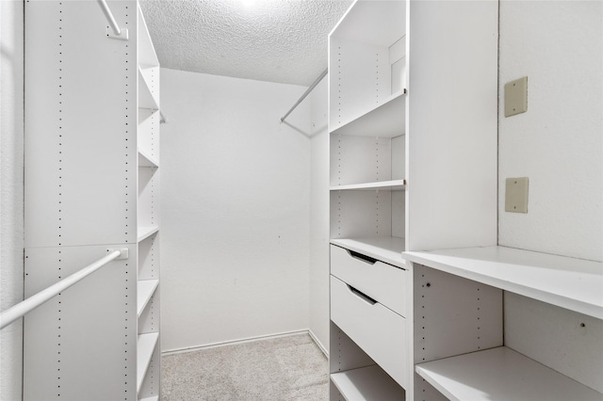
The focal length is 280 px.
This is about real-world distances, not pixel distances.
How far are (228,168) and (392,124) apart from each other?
1.64 metres

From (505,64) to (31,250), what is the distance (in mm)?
1836

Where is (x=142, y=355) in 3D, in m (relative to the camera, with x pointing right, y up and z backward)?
(-0.83, -0.81, -1.48)

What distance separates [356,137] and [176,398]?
200 cm

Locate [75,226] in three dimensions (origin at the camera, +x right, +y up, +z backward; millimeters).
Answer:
(-865, -99, -1081)

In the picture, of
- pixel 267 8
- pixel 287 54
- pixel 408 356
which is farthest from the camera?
pixel 287 54

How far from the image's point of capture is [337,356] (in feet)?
4.85

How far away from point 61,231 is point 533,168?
1.68 meters

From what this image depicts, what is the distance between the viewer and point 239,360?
2.25 metres

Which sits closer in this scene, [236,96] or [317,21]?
[317,21]

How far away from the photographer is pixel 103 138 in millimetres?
1113

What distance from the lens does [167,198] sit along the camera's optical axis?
239 centimetres

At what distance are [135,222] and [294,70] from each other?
1.81 m

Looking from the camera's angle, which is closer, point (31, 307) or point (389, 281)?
point (31, 307)

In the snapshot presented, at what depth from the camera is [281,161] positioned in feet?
8.73

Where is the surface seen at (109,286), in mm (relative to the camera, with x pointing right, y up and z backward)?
(-761, -342, -1118)

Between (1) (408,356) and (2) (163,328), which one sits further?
(2) (163,328)

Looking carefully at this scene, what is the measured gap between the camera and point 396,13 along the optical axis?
3.90ft

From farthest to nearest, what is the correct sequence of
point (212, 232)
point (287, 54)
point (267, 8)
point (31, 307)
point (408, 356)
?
point (212, 232) → point (287, 54) → point (267, 8) → point (408, 356) → point (31, 307)

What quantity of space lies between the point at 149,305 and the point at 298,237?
53.1 inches

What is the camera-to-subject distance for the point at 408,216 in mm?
922

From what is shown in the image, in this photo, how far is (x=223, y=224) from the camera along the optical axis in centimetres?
252

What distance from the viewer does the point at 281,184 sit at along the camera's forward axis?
8.74 ft
